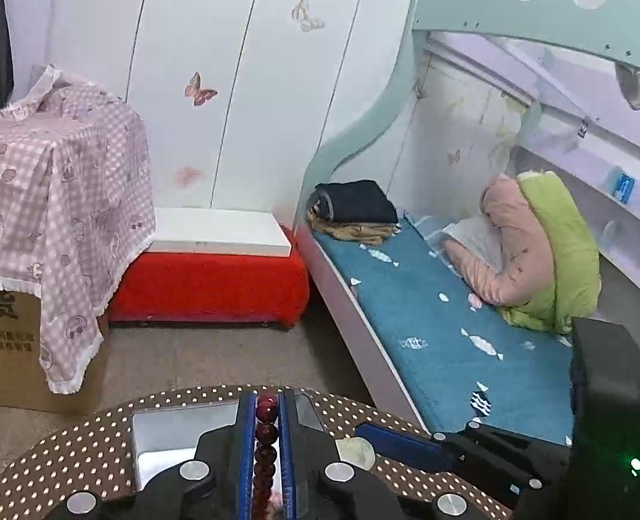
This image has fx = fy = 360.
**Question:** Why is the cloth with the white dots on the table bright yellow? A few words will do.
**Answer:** It's brown, not yellow.

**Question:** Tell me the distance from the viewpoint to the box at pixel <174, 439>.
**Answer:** 0.2 m

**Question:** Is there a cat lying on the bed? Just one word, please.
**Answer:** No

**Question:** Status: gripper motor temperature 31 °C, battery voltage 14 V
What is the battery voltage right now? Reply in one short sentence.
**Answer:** The battery voltage is 14 V.

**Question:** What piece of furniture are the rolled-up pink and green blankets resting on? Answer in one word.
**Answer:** Bed

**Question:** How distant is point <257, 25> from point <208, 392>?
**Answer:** 1.3 m

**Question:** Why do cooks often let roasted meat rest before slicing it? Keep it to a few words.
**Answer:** To keep the juices in

